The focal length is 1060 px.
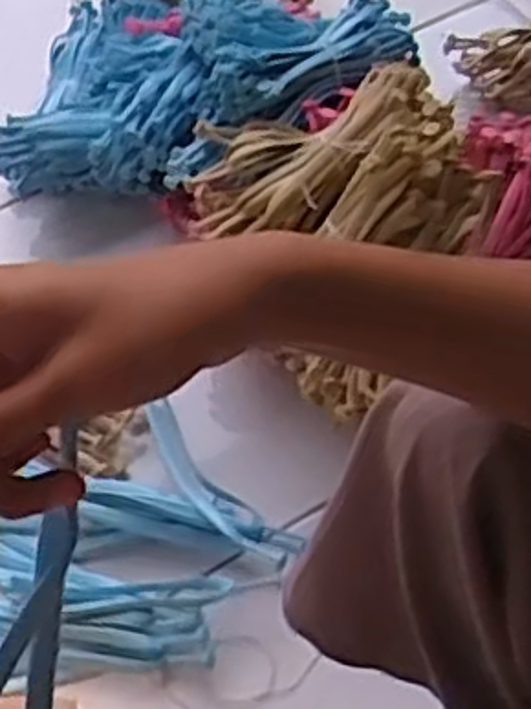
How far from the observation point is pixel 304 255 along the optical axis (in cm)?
32.7

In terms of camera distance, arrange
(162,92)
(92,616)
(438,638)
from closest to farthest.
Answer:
(438,638)
(92,616)
(162,92)

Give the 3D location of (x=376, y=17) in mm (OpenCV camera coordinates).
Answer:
(93, -285, 872)

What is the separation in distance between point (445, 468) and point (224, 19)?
530 mm

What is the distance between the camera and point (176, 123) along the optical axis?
84.3cm

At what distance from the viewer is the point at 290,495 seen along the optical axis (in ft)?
2.63

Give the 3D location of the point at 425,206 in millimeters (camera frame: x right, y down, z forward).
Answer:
(112, -104, 729)

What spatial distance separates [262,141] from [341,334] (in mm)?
453

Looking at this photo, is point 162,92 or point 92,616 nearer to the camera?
point 92,616

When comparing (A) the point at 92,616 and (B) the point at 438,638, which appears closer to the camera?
(B) the point at 438,638

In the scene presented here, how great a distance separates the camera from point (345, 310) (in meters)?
0.34

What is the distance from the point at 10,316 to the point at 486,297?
0.506 feet

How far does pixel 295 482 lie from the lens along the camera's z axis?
80.2 cm

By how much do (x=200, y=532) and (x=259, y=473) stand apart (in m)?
0.06

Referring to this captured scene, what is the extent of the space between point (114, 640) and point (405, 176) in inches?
14.71

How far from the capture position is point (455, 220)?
0.75 metres

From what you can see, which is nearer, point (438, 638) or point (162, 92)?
point (438, 638)

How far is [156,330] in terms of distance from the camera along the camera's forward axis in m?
0.31

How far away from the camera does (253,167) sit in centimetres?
76.9

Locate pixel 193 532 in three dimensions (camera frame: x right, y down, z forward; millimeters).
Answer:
(-50, 125, 782)

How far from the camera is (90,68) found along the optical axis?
36.30 inches

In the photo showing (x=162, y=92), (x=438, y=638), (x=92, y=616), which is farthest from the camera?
(x=162, y=92)

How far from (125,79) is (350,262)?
0.62m
